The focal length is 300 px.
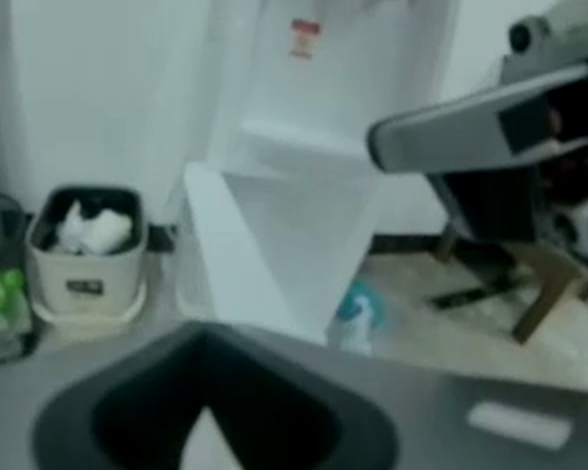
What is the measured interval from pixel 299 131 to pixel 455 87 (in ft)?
2.423

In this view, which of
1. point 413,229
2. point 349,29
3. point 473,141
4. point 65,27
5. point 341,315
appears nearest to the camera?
point 473,141

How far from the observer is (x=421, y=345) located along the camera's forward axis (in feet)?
2.560

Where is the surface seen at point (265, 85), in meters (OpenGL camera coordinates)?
(-0.026, 0.164, -0.306)

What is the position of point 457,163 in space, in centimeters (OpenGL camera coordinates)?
(6.9, 2.7, -12.4)

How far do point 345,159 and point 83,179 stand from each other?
549 millimetres

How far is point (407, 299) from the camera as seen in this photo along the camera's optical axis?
36.19 inches

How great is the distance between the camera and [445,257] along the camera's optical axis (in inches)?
46.51

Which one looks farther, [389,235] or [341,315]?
[389,235]

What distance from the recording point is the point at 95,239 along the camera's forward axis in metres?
0.435

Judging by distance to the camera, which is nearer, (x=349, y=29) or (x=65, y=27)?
(x=349, y=29)

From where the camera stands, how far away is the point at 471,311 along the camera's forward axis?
966 millimetres

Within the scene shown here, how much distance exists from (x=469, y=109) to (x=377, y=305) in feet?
2.395

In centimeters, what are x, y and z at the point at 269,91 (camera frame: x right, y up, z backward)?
(-2.2, 15.9, -31.1)

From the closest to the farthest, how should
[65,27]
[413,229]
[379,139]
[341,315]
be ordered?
[379,139] < [65,27] < [341,315] < [413,229]

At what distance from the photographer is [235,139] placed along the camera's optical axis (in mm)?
300

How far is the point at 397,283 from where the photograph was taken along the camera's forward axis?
3.178ft

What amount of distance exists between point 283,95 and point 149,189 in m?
0.441

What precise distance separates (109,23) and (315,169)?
1.551 ft

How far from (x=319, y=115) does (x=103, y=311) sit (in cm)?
44.6

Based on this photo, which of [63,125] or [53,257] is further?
[63,125]

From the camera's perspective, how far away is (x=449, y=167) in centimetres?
12.7

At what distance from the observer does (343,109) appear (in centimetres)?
35.8
